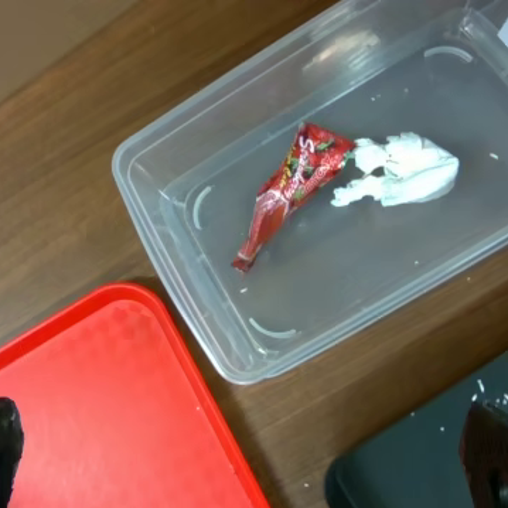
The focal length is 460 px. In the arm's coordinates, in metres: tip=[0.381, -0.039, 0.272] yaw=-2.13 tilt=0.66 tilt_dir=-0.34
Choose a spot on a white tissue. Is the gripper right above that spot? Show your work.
White tissue: at (419, 164)
Where the gripper would land: (300, 370)
Offset right in the picture ≈ 0.095 m
Offset up in the picture ≈ 0.152 m
Picture right, in the arm's axes = (cos(yaw), sin(yaw)) = (cos(-2.13), sin(-2.13)) = (-0.531, -0.848)
Picture up, in the arm's axes = (-sin(yaw), cos(yaw)) = (0.848, -0.531)
Move = offset right × picture right + offset up × picture up = 0.095 × (-0.531, -0.848) + 0.152 × (0.848, -0.531) = (0.078, -0.161) m
New position = tip + move = (0.381, -0.039) + (0.078, -0.161) = (0.459, -0.200) m
Distance to move = √(0.078² + (-0.161)²) = 0.179 m
Lined up (within 0.02 m)? 0.179 ≥ 0.02, so no
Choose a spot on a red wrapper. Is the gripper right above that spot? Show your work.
Red wrapper: at (312, 164)
Where the gripper would land: (300, 370)
Offset right in the picture ≈ 0.014 m
Offset up in the picture ≈ 0.162 m
Picture right, in the arm's axes = (cos(yaw), sin(yaw)) = (cos(-2.13), sin(-2.13)) = (-0.531, -0.848)
Picture up, in the arm's axes = (-sin(yaw), cos(yaw)) = (0.848, -0.531)
Move = offset right × picture right + offset up × picture up = 0.014 × (-0.531, -0.848) + 0.162 × (0.848, -0.531) = (0.130, -0.098) m
New position = tip + move = (0.381, -0.039) + (0.130, -0.098) = (0.511, -0.137) m
Distance to move = √(0.130² + (-0.098)²) = 0.163 m
Lined up (within 0.02 m)? 0.163 ≥ 0.02, so no
